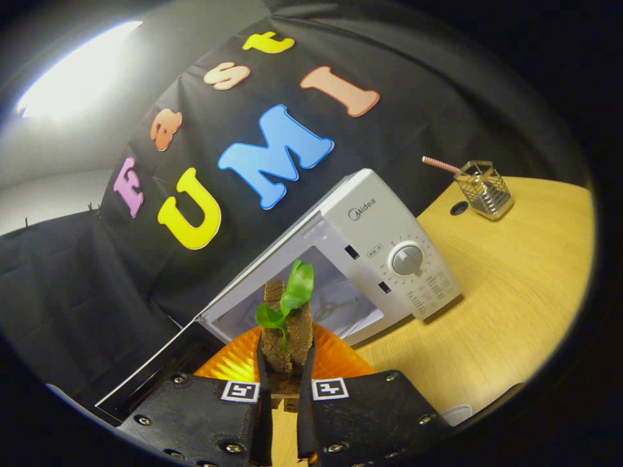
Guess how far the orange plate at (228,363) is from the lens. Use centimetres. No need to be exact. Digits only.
8

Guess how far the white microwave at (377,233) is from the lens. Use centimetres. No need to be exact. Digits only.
22

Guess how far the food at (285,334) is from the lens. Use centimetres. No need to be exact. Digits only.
10

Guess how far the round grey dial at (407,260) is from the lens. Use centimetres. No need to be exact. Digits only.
22

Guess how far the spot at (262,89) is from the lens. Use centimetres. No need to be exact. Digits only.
60

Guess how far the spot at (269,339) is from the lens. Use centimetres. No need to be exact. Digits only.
10

